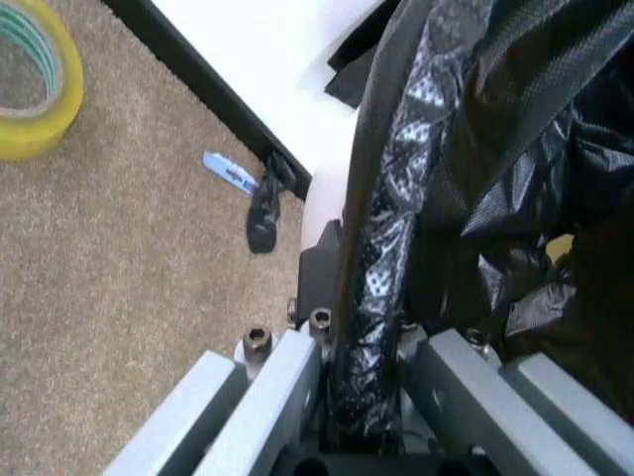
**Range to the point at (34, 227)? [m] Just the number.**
0.313

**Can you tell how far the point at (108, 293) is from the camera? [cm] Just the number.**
35.5

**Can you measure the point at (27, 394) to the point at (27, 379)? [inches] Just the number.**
0.4

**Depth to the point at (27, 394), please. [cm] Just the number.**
29.4

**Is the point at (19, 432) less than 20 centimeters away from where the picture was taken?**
no

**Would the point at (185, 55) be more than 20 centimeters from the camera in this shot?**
yes

